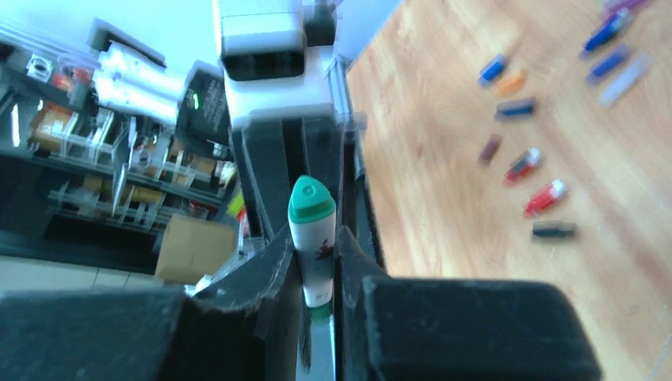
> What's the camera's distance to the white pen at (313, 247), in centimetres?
Close to 11.1 cm.
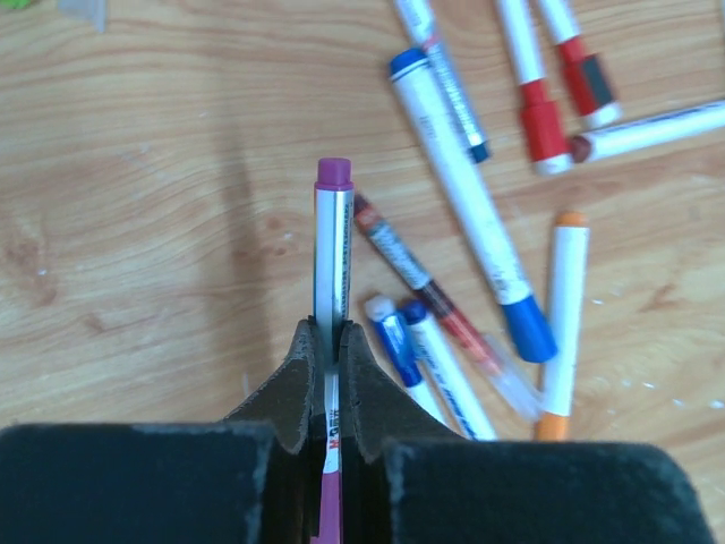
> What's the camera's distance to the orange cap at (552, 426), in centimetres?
Close to 22.9 cm.
